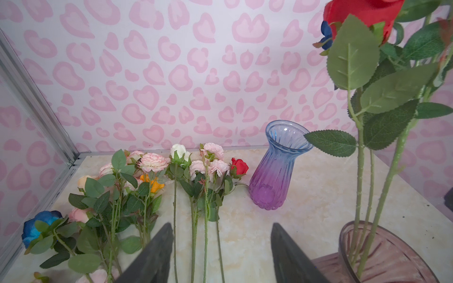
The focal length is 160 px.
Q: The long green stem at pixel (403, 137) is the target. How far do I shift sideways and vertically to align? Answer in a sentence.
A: Slide 18.5 centimetres right and 2.0 centimetres up.
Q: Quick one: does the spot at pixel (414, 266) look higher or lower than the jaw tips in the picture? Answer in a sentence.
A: In the picture, the spot at pixel (414, 266) appears lower than the jaw tips.
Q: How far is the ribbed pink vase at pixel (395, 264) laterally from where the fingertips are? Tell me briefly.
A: Just about 21.9 centimetres right.
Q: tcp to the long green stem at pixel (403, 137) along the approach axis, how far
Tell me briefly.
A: The long green stem at pixel (403, 137): 8.0 centimetres.
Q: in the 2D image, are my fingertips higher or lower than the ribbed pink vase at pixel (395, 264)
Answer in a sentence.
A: In the 2D image, the fingertips appear higher than the ribbed pink vase at pixel (395, 264).
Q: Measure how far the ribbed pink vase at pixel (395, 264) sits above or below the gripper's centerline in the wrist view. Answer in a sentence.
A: Moving 12.8 centimetres down aligns it.
